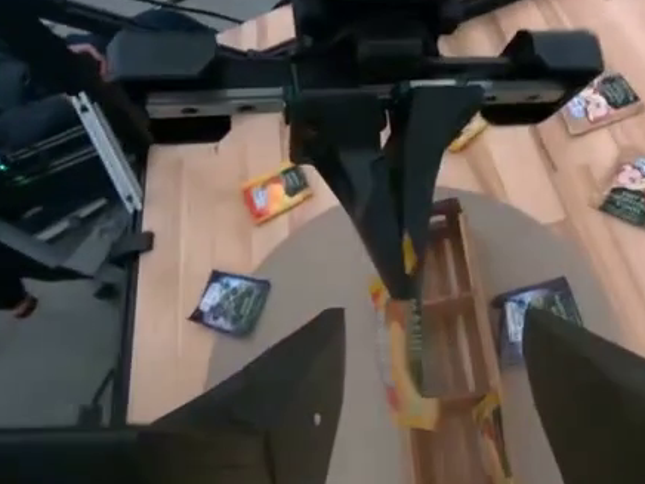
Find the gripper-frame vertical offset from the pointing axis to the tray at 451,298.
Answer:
down by 11.7 cm
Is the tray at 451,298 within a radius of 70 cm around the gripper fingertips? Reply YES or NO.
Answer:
YES
